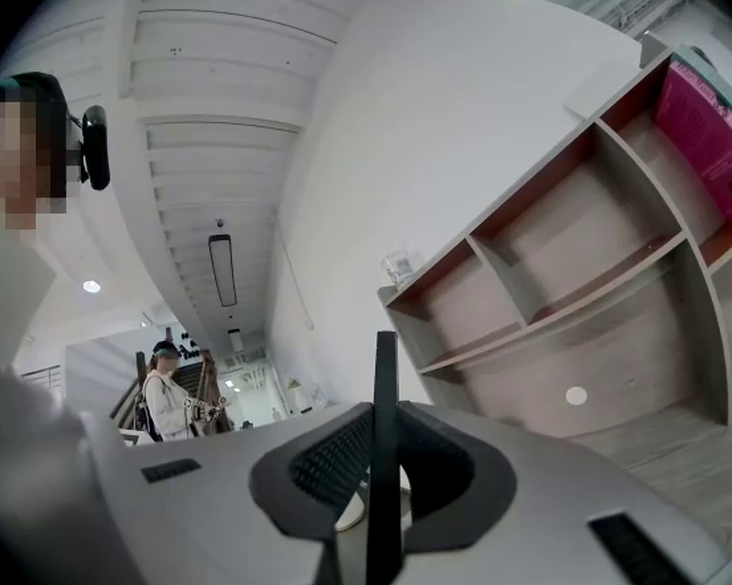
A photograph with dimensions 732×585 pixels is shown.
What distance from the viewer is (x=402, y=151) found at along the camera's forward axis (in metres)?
0.607

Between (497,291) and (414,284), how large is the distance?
21.0 centimetres

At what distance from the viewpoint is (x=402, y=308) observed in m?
0.607

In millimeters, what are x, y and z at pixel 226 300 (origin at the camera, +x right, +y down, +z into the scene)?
(-1796, 79, 2336)

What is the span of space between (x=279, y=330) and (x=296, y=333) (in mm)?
825

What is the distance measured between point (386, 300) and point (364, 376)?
60.0cm

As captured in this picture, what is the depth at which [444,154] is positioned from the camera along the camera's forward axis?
1.596ft

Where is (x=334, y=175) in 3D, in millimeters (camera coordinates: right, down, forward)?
(-169, -607, 978)

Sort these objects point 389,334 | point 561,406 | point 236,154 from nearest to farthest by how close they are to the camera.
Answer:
point 389,334, point 561,406, point 236,154

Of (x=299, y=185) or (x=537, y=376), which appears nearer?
(x=537, y=376)

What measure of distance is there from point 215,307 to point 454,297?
314.3 cm

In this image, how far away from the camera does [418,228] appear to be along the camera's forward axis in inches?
23.96

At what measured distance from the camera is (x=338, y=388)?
1.324 m

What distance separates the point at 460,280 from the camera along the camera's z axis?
20.11 inches

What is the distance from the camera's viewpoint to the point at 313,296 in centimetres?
142.0

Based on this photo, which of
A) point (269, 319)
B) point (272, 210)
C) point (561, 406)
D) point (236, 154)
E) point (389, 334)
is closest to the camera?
point (389, 334)

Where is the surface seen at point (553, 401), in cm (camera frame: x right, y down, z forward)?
(45.3, 26.1, 32.7)

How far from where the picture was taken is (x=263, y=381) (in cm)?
499.0

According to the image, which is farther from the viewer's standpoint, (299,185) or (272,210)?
(272,210)

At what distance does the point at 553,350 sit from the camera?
330 millimetres

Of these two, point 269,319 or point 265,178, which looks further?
point 269,319

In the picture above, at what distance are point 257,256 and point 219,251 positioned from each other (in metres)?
0.570

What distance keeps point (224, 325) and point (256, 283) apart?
120.2 cm
